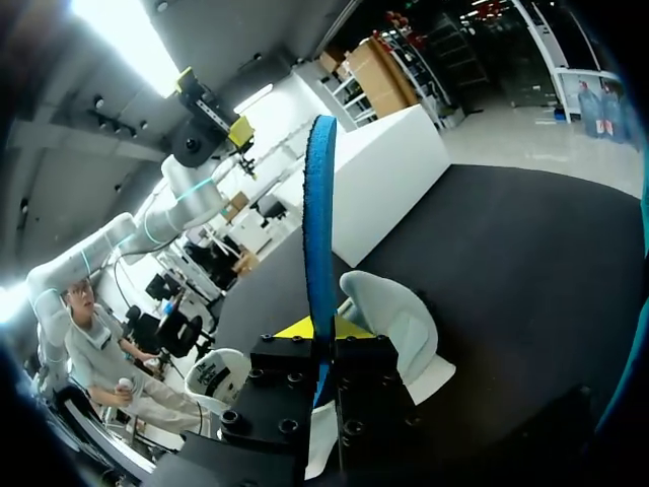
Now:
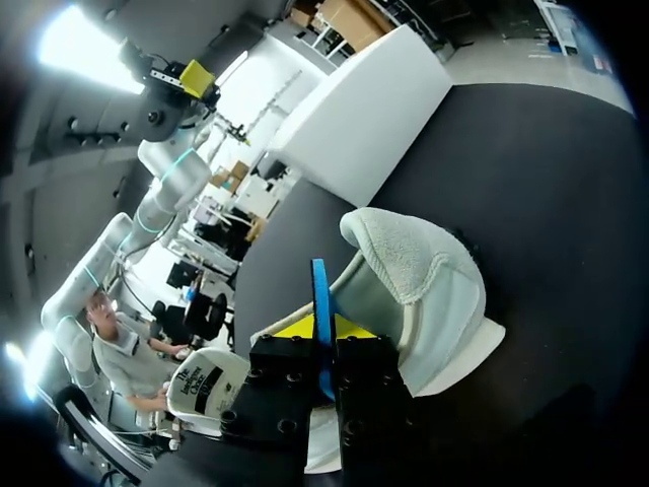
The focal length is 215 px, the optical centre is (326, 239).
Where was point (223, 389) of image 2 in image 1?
[226, 388]
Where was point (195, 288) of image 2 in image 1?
[174, 304]
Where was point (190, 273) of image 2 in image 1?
[172, 288]
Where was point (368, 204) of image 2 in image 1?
[358, 263]
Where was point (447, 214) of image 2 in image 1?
[422, 281]
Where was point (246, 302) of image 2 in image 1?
[230, 329]
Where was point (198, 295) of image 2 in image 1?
[175, 311]
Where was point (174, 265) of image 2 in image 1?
[157, 275]
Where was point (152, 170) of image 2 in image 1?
[170, 187]
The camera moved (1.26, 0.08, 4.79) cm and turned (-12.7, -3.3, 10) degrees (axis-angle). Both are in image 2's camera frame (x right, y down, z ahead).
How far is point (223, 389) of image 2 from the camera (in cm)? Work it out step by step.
Same point in image 1: (226, 388)
Lens distortion: too large to triangulate
Depth by eye ~ 9.4 cm
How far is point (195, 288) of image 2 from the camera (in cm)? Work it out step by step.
Same point in image 1: (174, 304)
Lens distortion: too large to triangulate
Depth by eye ~ 165.6 cm
